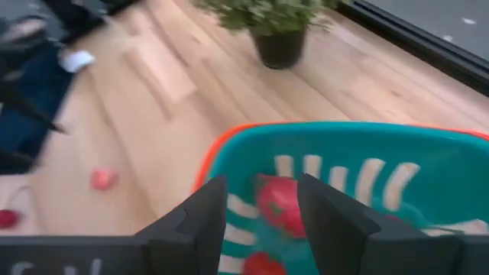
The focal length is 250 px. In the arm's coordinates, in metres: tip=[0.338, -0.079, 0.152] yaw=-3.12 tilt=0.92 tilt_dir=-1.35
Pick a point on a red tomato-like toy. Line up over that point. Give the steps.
Red tomato-like toy: pixel (277, 201)
Spot straight below the gripper: (289, 232)
Error right in the image: about -0.007 m
Error up in the image: about 0.025 m
Image right, in the arm's axes = (cos(yaw), sin(yaw)) = (cos(-3.12), sin(-3.12)) = (-1.000, -0.022)
Image up, in the arm's axes = (-sin(yaw), cos(yaw)) = (0.022, -1.000)
Move = error right * image right + error up * image up = -0.007 * (-1.000, -0.022) + 0.025 * (0.022, -1.000) = (0.008, -0.025) m
Target = tip + move = (0.338, -0.079) + (0.008, -0.025) = (0.346, -0.104) m
Distance to move = sqrt(0.008^2 + (-0.025)^2) = 0.026 m
Lined up to begin with (within 0.02 m)? 0.026 >= 0.02, so no
